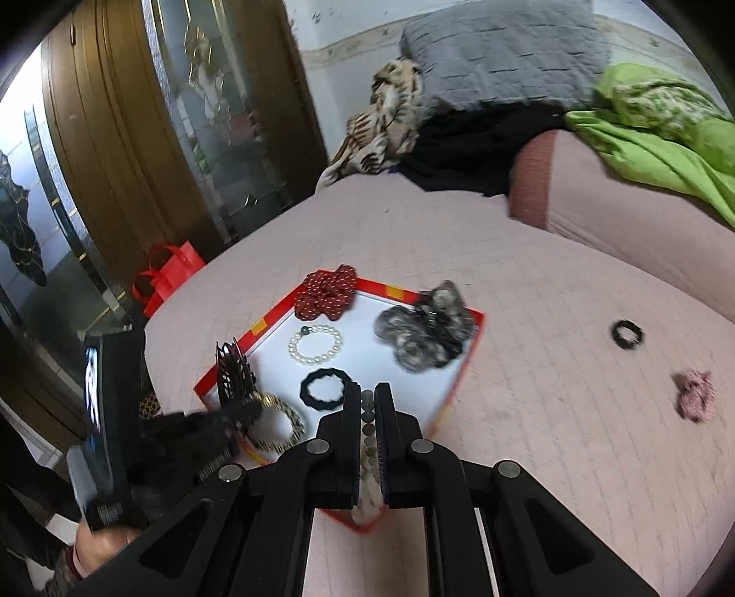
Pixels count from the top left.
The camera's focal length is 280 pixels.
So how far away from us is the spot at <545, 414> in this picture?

234 mm

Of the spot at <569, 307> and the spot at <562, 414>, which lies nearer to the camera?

The spot at <562, 414>

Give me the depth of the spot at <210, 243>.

918 mm

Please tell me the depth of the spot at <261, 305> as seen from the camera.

444 mm

